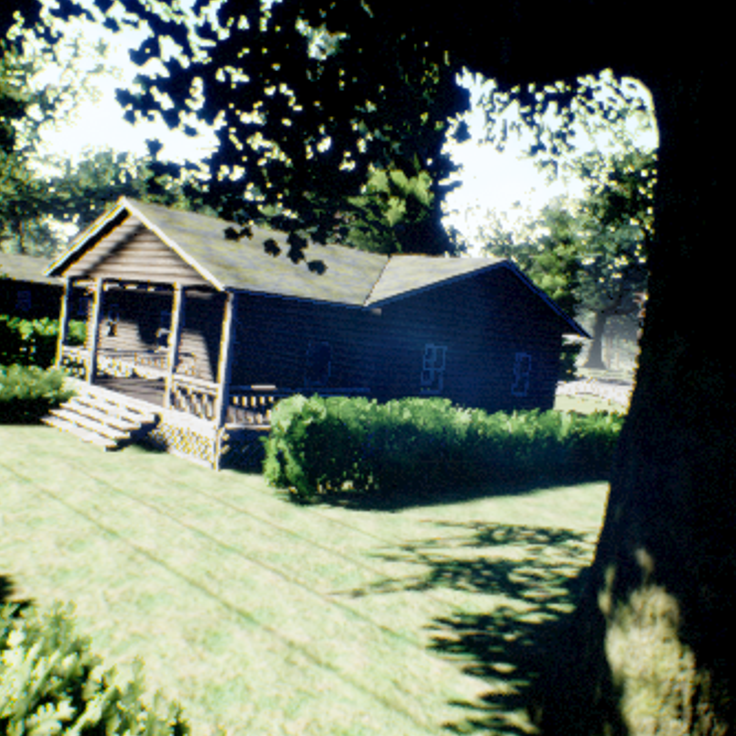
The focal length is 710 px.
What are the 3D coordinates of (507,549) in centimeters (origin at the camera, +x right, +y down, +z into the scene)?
(273, 348, 1346)

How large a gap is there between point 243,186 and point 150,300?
24.2m

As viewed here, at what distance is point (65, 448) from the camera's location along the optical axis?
1874cm

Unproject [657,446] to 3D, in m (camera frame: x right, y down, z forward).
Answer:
(2.59, 0.69, 6.08)

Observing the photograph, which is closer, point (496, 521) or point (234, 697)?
point (234, 697)

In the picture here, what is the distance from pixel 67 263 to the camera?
24.2 metres

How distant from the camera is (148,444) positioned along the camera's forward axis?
20.3 metres

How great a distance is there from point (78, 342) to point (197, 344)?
35.8 ft

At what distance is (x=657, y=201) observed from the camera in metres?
6.67

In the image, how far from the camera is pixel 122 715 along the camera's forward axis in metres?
5.11

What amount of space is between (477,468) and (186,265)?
9.47 m

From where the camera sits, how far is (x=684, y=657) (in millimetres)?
5875

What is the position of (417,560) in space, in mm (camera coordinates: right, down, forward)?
(912, 3346, 12360)

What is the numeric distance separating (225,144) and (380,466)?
1094 centimetres

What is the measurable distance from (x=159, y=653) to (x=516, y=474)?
47.4 ft

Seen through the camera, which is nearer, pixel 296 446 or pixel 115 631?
pixel 115 631

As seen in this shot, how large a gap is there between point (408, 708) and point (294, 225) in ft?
18.0

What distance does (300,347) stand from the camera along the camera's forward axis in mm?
23513

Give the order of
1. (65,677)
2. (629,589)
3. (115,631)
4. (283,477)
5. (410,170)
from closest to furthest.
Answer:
(65,677) < (629,589) < (115,631) < (283,477) < (410,170)

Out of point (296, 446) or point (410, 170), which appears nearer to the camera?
point (296, 446)

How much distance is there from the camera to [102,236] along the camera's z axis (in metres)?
22.6

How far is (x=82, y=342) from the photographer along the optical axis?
3624cm

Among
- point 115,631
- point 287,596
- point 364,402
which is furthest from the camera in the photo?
point 364,402
